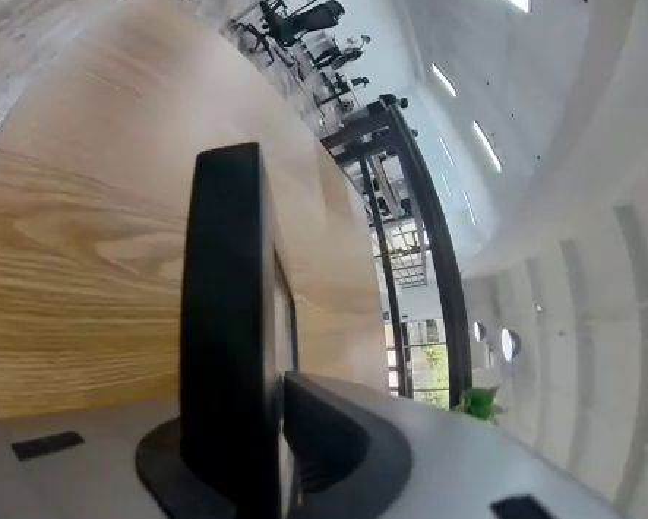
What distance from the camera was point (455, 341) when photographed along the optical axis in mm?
727

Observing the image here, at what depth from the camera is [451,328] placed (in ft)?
2.43

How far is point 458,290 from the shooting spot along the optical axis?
2.475 ft

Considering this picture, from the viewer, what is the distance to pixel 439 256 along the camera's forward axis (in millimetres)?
787

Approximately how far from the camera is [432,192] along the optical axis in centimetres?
84.3

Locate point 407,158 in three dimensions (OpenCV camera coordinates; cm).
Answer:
(36.8, -42.9, 91.1)

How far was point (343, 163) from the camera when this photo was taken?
40.61 inches

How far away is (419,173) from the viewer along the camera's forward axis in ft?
2.85

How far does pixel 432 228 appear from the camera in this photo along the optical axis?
81.3 cm

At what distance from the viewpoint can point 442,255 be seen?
30.84 inches
